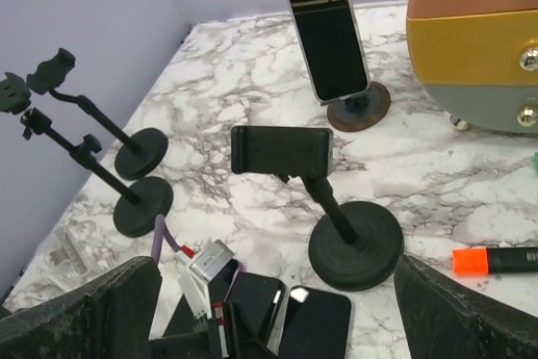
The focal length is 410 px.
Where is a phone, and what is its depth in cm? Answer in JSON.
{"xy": [321, 6], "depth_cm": 49.1}
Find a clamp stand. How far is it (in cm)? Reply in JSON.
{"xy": [143, 150], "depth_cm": 74.0}
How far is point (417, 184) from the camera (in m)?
0.493
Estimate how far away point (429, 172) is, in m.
0.495
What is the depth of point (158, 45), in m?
0.931
